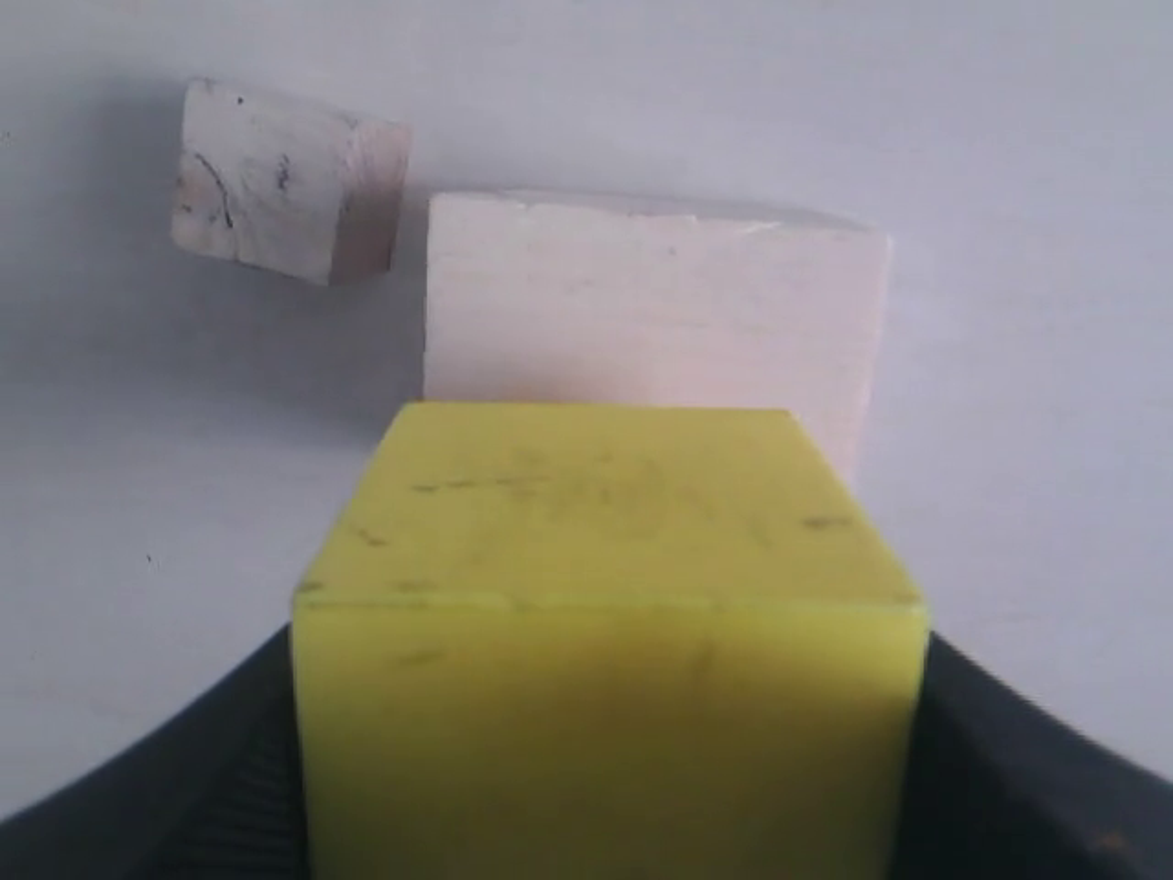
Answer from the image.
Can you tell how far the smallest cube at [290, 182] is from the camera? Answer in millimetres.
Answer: about 210 millimetres
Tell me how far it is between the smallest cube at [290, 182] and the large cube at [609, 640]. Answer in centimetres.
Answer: about 16 centimetres
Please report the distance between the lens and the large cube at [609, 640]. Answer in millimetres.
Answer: about 81 millimetres
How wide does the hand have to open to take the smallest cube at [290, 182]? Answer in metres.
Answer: about 0.05 metres
